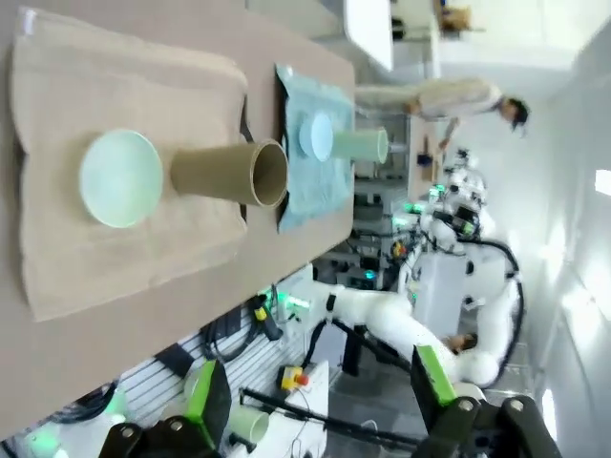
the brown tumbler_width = 7.6 cm
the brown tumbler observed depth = 44.7 cm
